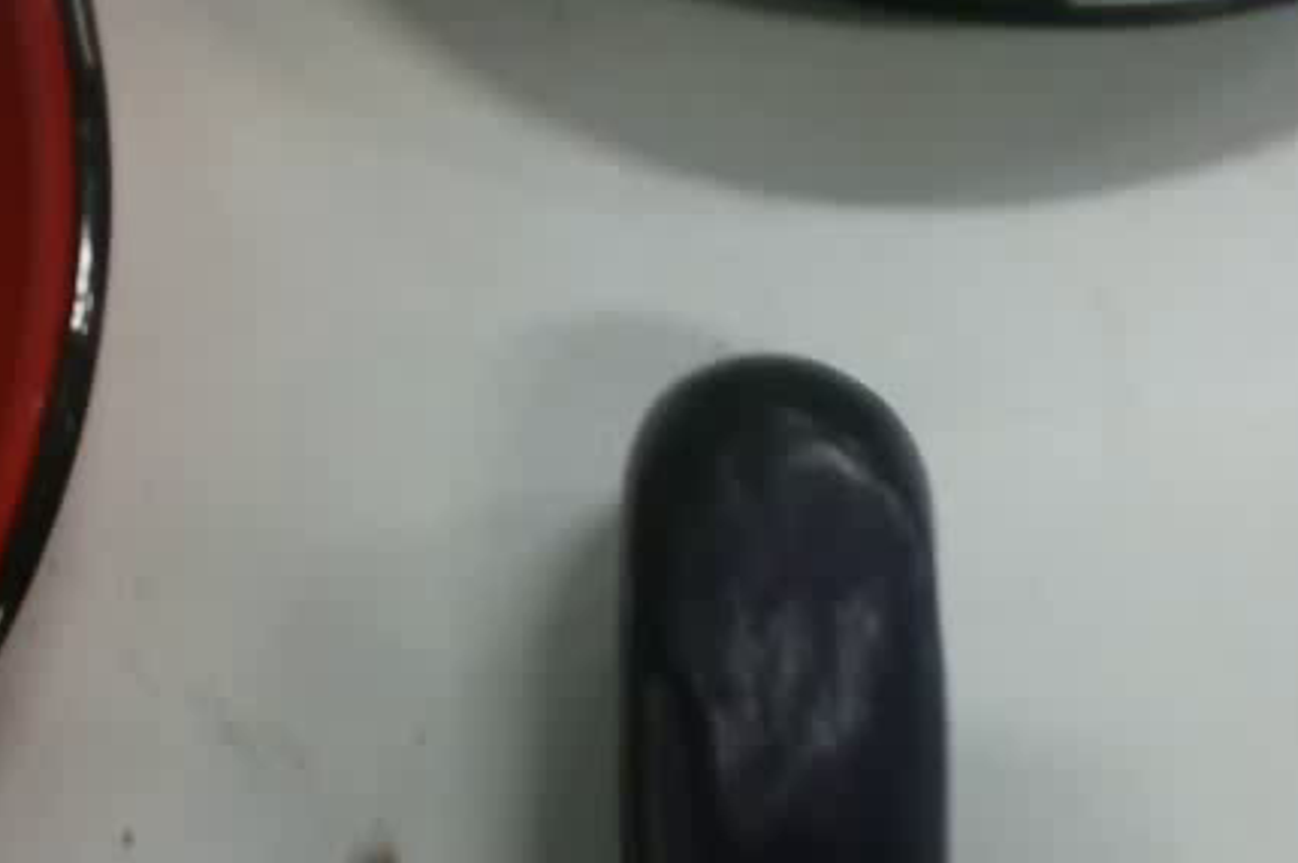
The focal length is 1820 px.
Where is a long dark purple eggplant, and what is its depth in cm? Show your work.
Pixel: (786, 786)
Edge pixels: (626, 838), (943, 834)
Apparent size = √((943 − 626)² + (838 − 834)²) = 317 px
Real size ≈ 3.5 cm
Distance = focal length × real size ÷ apparent size = 1820 × 3.5 ÷ 317 = 20.1 cm
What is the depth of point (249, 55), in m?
0.26
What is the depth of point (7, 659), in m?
0.25
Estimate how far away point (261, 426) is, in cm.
25.1
